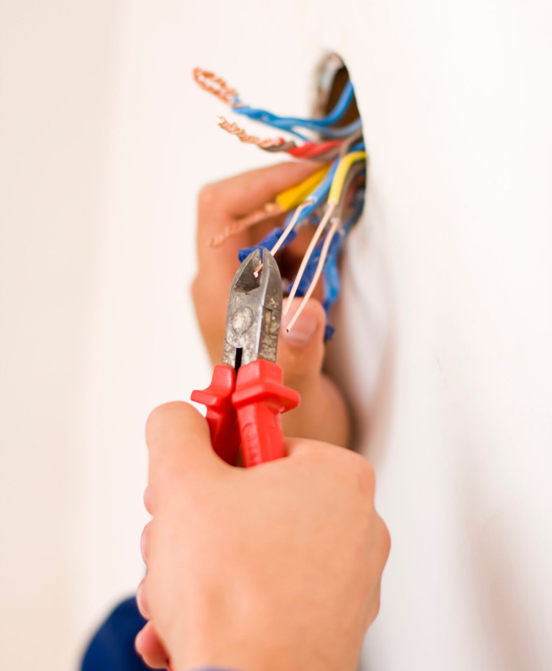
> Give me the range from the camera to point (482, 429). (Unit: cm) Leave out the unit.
33.9
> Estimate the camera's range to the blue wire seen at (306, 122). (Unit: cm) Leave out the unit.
43.2
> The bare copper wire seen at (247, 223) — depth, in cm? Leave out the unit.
41.0
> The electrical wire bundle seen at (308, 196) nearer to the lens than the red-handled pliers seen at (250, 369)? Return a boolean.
false
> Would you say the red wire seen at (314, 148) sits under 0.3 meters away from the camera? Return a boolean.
false
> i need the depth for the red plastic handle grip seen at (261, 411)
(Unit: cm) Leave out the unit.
30.6
